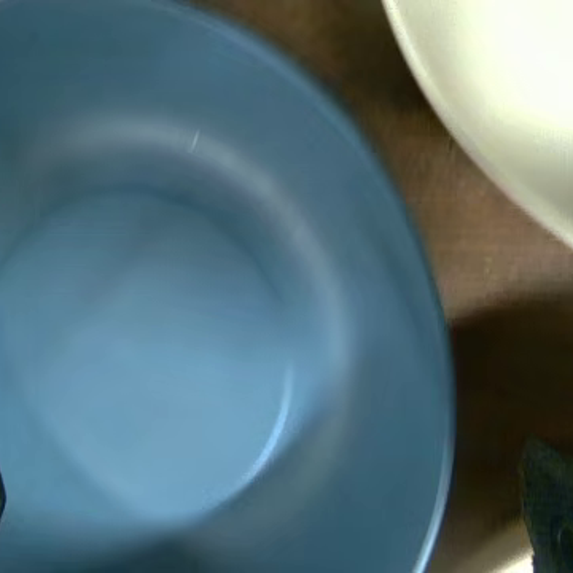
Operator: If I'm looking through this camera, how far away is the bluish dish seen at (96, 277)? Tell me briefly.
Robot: Maybe 18.1 cm.
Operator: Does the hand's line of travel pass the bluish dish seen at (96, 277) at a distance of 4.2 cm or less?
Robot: No.
